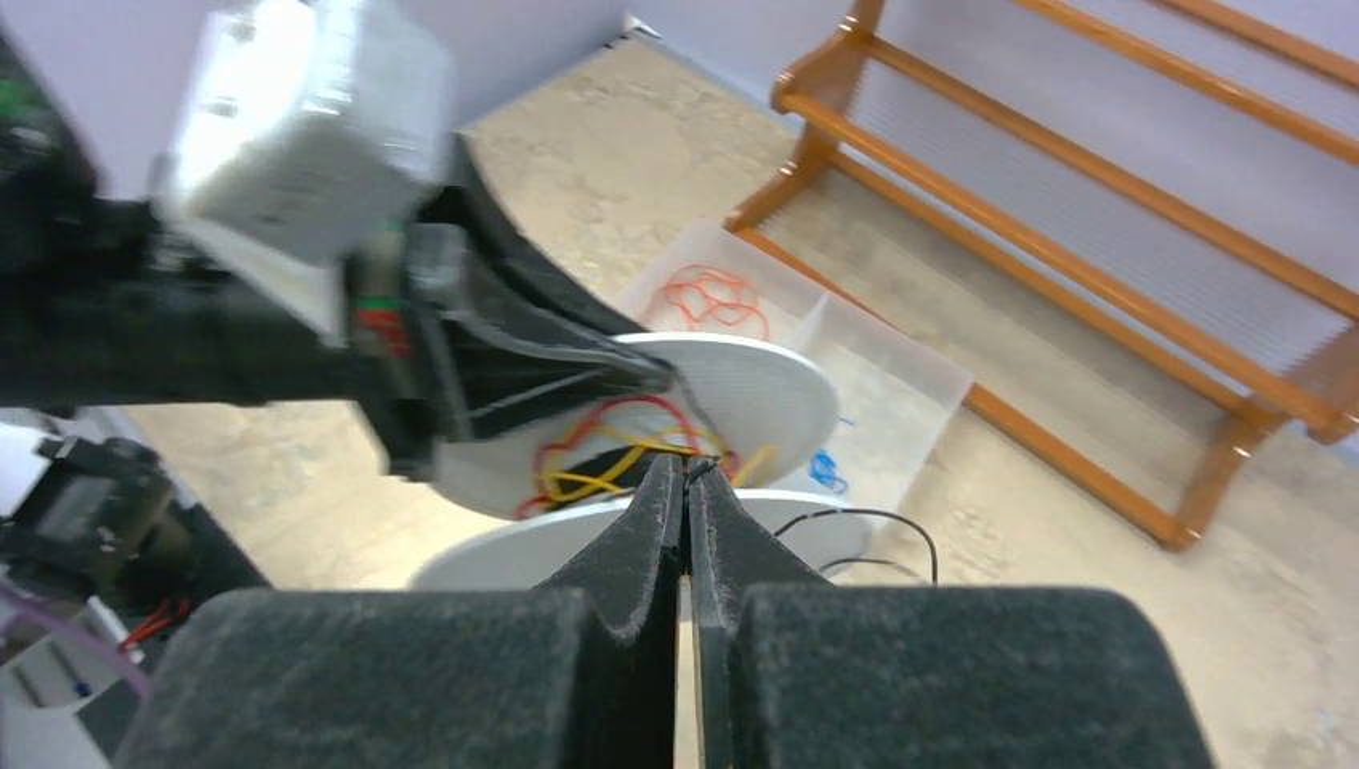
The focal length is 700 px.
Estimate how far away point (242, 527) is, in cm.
52.9
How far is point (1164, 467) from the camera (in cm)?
61.6
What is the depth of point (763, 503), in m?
0.25
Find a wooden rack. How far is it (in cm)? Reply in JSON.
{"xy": [1310, 396], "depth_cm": 47.6}
